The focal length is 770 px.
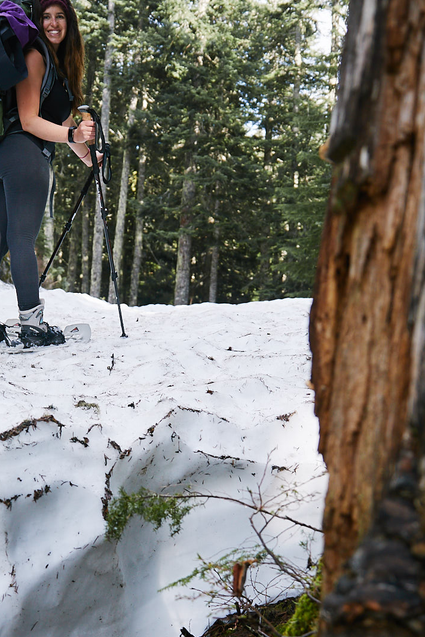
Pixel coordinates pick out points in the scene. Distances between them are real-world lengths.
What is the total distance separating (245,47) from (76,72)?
23296 mm

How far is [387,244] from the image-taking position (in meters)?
1.56

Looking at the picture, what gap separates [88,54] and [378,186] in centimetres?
2839

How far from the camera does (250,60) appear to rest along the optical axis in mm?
27999

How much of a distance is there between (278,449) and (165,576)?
3.01 feet

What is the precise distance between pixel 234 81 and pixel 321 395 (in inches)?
1025

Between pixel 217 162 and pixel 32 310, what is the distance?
21240 millimetres

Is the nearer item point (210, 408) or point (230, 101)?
point (210, 408)

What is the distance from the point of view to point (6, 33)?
4.65 m

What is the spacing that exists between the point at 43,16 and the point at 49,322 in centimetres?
232

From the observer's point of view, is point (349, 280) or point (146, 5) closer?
point (349, 280)

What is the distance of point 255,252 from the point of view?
93.1 feet

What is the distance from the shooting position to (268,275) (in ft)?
91.2

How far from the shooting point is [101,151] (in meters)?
5.57

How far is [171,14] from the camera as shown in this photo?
85.2ft

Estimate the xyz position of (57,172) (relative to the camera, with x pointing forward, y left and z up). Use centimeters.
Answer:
(2881, 574, 521)

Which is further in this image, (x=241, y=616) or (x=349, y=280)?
(x=241, y=616)

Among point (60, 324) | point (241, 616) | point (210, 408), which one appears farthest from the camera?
point (60, 324)

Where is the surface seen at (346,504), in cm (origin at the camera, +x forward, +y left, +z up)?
(158, -27, -39)

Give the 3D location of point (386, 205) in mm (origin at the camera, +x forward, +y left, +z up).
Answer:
(1562, -322, 203)

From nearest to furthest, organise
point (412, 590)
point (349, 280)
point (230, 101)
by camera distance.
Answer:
point (412, 590), point (349, 280), point (230, 101)

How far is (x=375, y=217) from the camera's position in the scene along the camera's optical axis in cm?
159

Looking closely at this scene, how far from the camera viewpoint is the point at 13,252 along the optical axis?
15.9 feet
